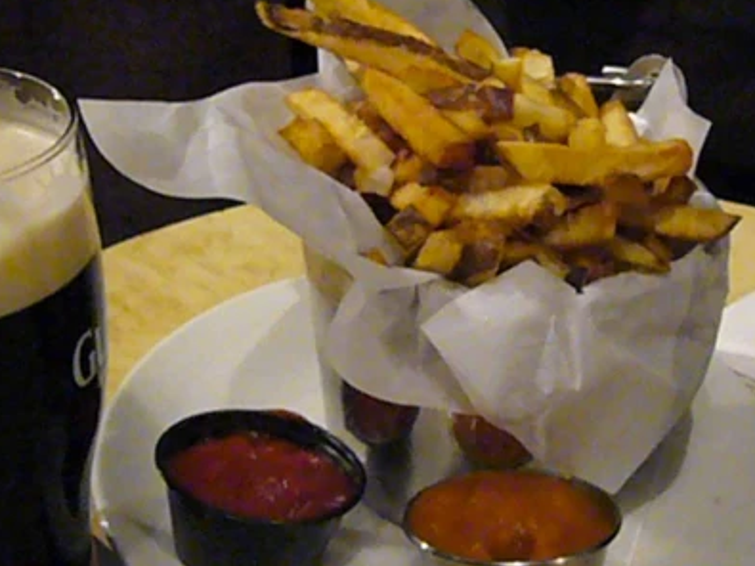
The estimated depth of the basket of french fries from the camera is twenty-one inches.
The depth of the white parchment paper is twenty-one inches.
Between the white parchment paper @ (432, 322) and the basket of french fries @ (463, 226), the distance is one inch.
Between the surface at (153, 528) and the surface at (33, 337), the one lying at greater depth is the surface at (153, 528).
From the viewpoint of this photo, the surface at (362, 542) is twenty-two inches away.
